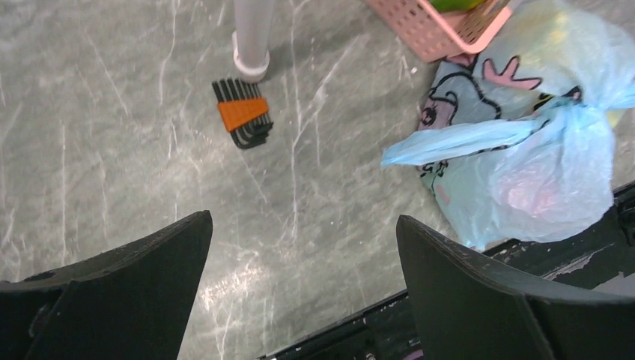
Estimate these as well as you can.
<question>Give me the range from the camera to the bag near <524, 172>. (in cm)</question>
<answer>28.7 centimetres</answer>
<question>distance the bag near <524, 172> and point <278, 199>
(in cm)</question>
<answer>24.5 centimetres</answer>
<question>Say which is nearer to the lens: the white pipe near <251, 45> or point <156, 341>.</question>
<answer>point <156, 341></answer>
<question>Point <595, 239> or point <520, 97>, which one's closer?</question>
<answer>point <520, 97></answer>
